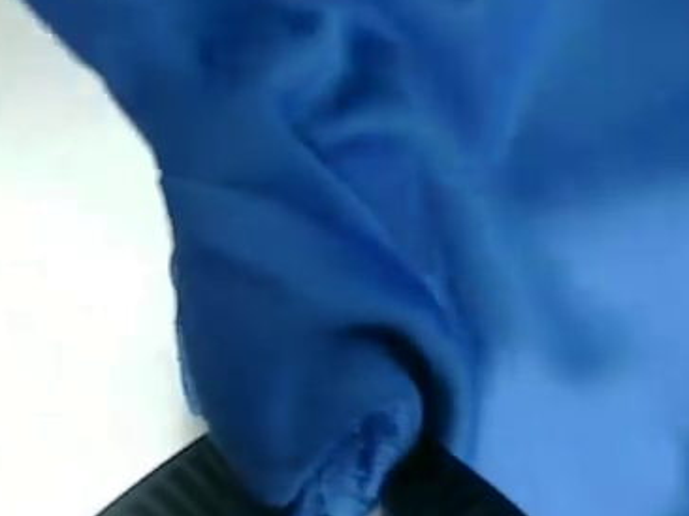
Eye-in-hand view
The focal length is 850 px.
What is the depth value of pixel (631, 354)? about 13.6 centimeters
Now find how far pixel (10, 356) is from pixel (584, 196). about 11.0 centimeters
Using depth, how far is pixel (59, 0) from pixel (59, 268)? about 4.7 centimeters
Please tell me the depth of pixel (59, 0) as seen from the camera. about 12.7 centimeters
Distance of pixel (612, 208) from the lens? about 12.5 centimeters
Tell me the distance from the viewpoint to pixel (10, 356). about 16.3 centimeters
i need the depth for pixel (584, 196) about 12.5 centimeters
